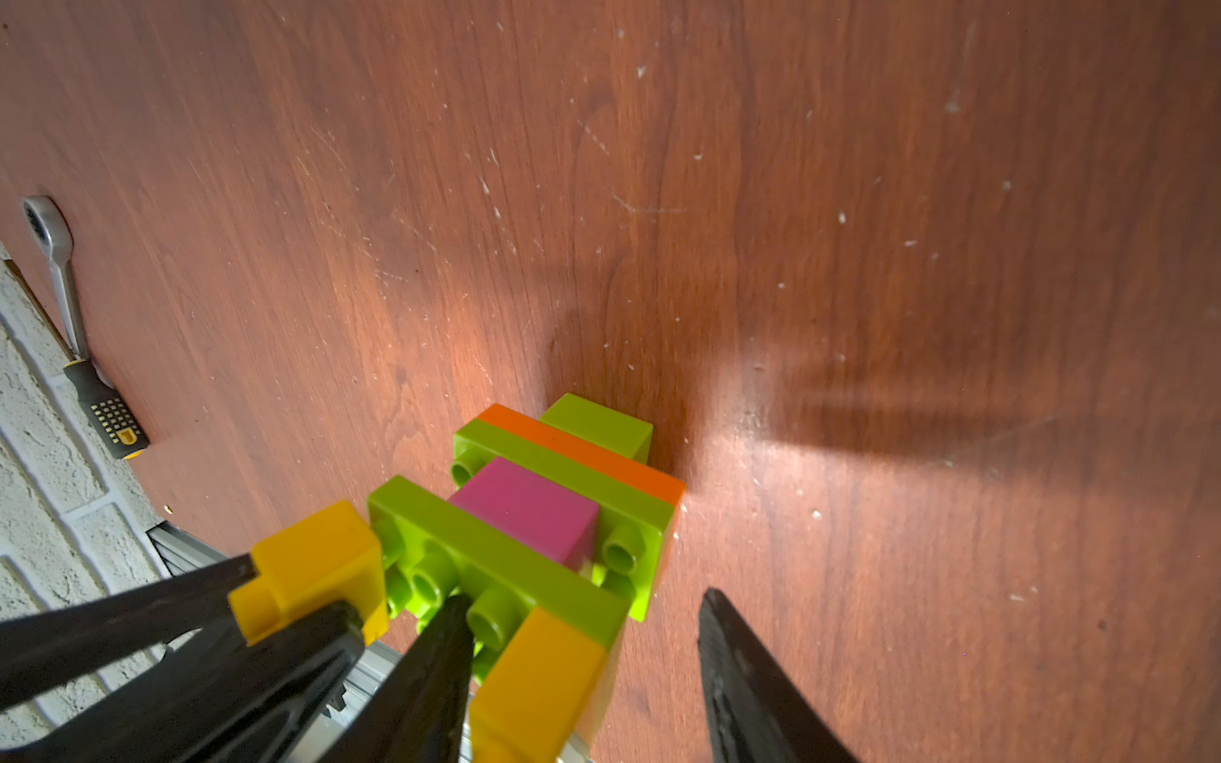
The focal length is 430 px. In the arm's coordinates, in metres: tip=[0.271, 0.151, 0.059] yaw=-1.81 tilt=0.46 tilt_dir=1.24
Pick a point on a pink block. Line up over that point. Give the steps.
Pink block: at (549, 517)
Where the gripper would land: (614, 577)
Gap right in the picture ≈ -0.013 m
Gap up in the picture ≈ 0.019 m
Picture right, in the arm's axes = (cos(yaw), sin(yaw)) = (cos(-1.81), sin(-1.81)) = (-0.237, -0.972)
Picture up, in the arm's axes = (-sin(yaw), cos(yaw)) = (0.972, -0.237)
Move = gap right · picture right + gap up · picture up = -0.013 · (-0.237, -0.972) + 0.019 · (0.972, -0.237) = (0.022, 0.008) m
New position = tip + move = (0.271, 0.151) + (0.022, 0.008) = (0.293, 0.159) m
Length of the move = √(0.022² + 0.008²) = 0.023 m
Lined up to begin with (within 0.02 m)? 0.023 ≥ 0.02, so no
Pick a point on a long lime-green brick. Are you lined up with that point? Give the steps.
Long lime-green brick: at (493, 560)
Where the gripper would land: (614, 577)
Gap right in the picture ≈ -0.016 m
Gap up in the picture ≈ 0.020 m
Picture right, in the arm's axes = (cos(yaw), sin(yaw)) = (cos(-1.81), sin(-1.81)) = (-0.237, -0.972)
Picture up, in the arm's axes = (-sin(yaw), cos(yaw)) = (0.972, -0.237)
Move = gap right · picture right + gap up · picture up = -0.016 · (-0.237, -0.972) + 0.020 · (0.972, -0.237) = (0.023, 0.011) m
New position = tip + move = (0.271, 0.151) + (0.023, 0.011) = (0.294, 0.162) m
Length of the move = √(0.023² + 0.011²) = 0.025 m
Lined up (within 0.02 m)? 0.025 ≥ 0.02, so no
